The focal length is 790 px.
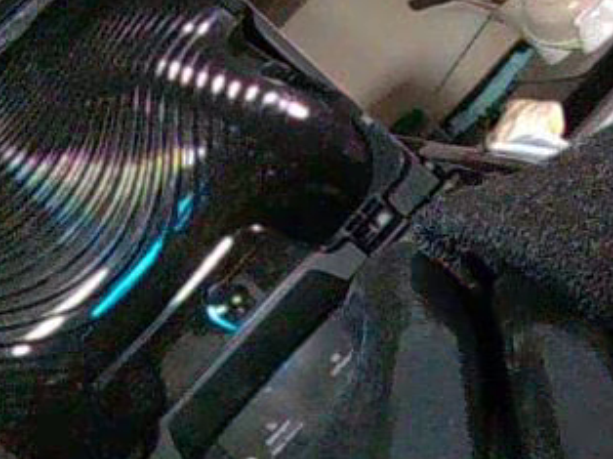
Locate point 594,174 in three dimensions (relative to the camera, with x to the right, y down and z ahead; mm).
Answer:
(30, -6, 81)

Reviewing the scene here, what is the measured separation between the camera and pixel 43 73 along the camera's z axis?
0.680 meters

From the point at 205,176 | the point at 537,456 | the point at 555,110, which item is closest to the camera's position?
the point at 537,456

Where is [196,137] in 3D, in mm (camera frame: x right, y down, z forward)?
(-89, -76, 665)

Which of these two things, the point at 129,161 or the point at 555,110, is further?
the point at 555,110

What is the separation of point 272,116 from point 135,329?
0.216 m

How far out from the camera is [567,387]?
0.065m

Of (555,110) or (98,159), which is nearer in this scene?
(98,159)

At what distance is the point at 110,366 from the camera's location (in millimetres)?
705

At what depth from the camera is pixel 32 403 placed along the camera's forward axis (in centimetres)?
69.7

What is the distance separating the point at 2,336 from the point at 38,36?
249mm

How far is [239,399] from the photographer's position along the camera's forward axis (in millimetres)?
747

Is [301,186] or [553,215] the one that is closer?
[553,215]

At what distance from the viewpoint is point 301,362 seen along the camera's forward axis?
2.434ft

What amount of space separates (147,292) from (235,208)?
10.2cm

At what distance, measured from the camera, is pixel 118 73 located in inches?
26.35

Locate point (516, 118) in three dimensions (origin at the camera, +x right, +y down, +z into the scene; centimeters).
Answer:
(24.6, -13.2, 90.9)

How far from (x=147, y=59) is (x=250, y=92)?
0.287ft

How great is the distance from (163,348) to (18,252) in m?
0.144

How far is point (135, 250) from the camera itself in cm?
68.1

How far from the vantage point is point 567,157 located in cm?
8.8

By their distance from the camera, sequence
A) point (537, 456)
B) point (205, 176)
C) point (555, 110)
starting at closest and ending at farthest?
point (537, 456) → point (205, 176) → point (555, 110)
